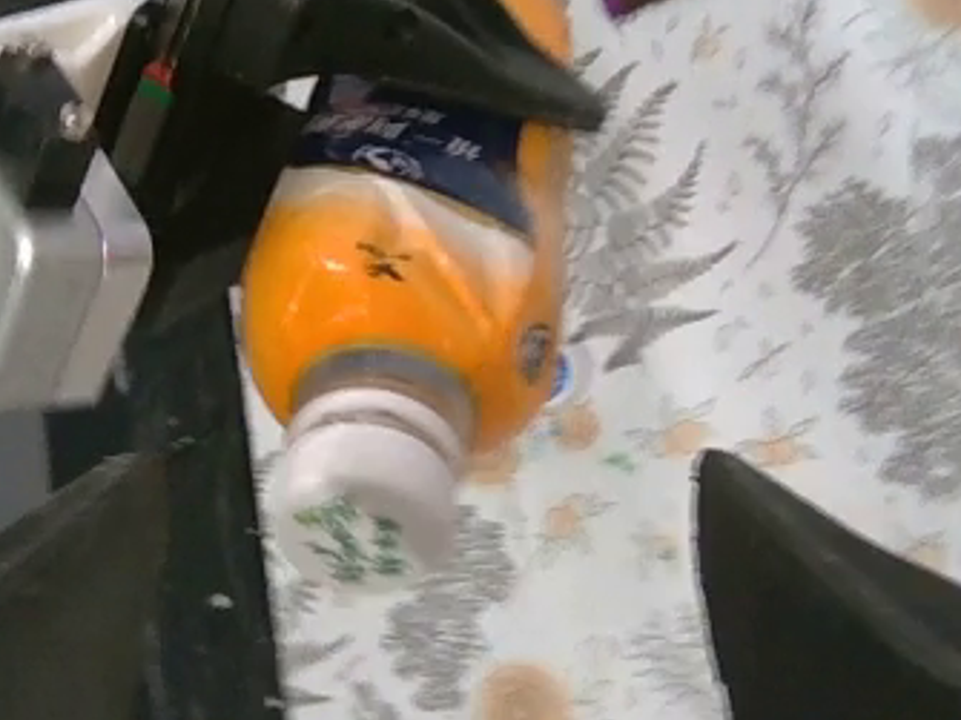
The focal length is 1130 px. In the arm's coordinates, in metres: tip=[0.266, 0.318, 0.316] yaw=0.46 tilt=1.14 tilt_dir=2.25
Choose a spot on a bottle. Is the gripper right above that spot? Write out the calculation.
Bottle: pixel (400, 319)
Going straight down, the gripper lands at: (776, 548)
Offset right in the image ≈ -0.025 m
Offset up in the image ≈ 0.033 m
Image right, in the arm's axes = (cos(yaw), sin(yaw)) = (cos(0.46), sin(0.46)) = (0.896, 0.444)
Image up, in the arm's axes = (-sin(yaw), cos(yaw)) = (-0.444, 0.896)
Move = offset right * image right + offset up * image up = -0.025 * (0.896, 0.444) + 0.033 * (-0.444, 0.896) = (-0.037, 0.018) m
Target = tip + move = (0.266, 0.318) + (-0.037, 0.018) = (0.229, 0.336) m
Distance to move = sqrt((-0.037)^2 + 0.018^2) = 0.041 m
Lined up (within 0.02 m)? 0.041 >= 0.02, so no
